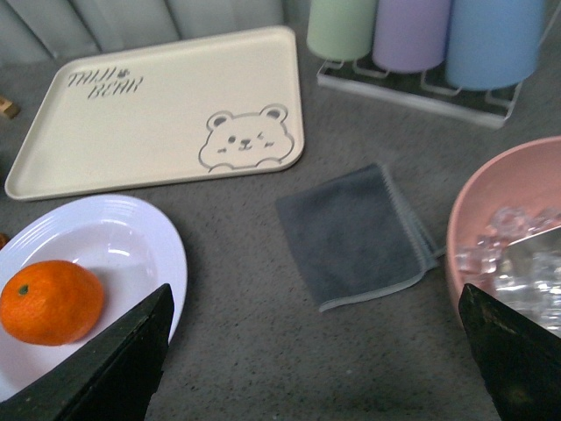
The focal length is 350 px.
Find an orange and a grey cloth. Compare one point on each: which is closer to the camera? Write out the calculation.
Orange: pixel (51, 302), depth ≈ 28.2 cm
Grey cloth: pixel (361, 246), depth ≈ 32.6 cm
Comparison: 28.2 < 32.6
Answer: orange
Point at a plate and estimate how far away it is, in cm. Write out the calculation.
Location: (202, 109)
Edges: (30, 128), (299, 95)
Size in pixels = sqrt((299 - 30)^2 + (128 - 95)^2) = 271 px
Real size ≈ 38.6 cm
Distance from the camera = focal length * real size / size in pixels = 350 * 38.6 / 271 = 49.9 cm
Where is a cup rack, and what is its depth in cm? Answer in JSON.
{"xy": [425, 91], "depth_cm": 41.6}
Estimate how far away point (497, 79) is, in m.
0.324
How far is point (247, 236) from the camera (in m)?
0.356
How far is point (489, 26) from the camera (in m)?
0.300
